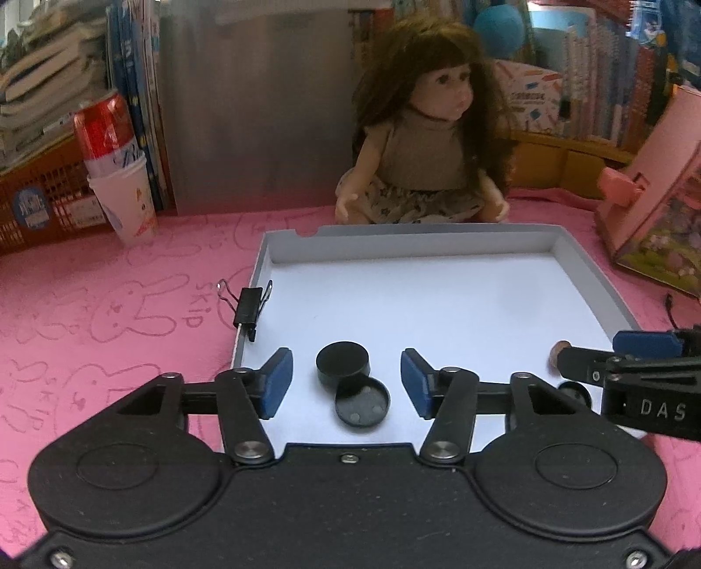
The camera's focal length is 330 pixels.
- Which half of the frame is the worse place to drop a tool that must not touch the paper cup, right or left?
- left
- Which way, right or left in the camera's view, would the black round cap at (343, 362) move if kicked on the side turned toward the paper cup?
- right
- If motion from the black binder clip's position to the black upturned lid's position continued one more equal step, would it end up to the right or left of the black upturned lid?
- right
- Which side of the black binder clip is the midpoint between the black binder clip and the doll, left or right?
- right
